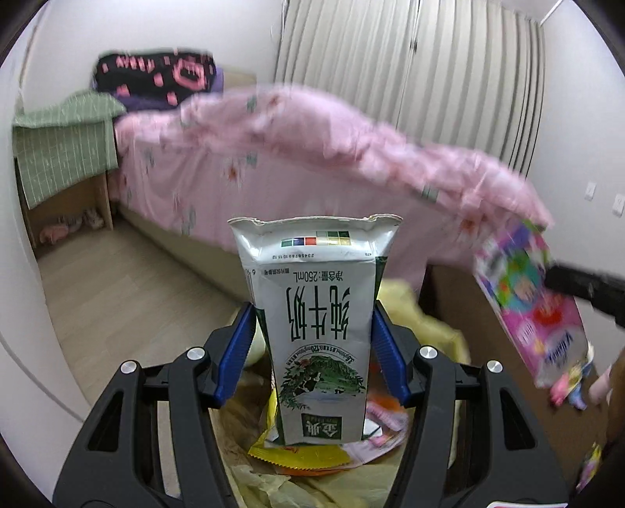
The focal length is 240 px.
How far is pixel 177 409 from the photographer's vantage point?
47 millimetres

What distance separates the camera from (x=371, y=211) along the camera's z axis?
496 millimetres

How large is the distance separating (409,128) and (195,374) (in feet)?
7.58

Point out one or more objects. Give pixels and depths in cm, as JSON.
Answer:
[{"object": "yellow bag", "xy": [437, 334], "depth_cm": 21.4}]

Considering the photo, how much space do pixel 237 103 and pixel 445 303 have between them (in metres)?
0.67

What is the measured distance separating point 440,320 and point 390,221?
24.5cm

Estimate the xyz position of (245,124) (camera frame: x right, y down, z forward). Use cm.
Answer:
(-17.1, -33.4, 55.8)

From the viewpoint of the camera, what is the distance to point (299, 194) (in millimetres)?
559

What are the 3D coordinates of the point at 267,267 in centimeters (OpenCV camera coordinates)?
(-1.8, 0.7, 10.1)

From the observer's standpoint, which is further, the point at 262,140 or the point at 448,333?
the point at 262,140

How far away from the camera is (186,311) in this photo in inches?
30.50

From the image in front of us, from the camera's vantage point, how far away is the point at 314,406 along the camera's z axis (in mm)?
115

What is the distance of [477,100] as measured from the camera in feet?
4.61

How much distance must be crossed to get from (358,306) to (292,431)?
98 millimetres

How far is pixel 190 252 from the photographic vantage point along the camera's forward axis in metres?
0.87

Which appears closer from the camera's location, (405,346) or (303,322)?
(405,346)

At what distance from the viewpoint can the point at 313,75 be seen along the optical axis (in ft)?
6.48

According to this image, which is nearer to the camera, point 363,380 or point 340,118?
point 363,380
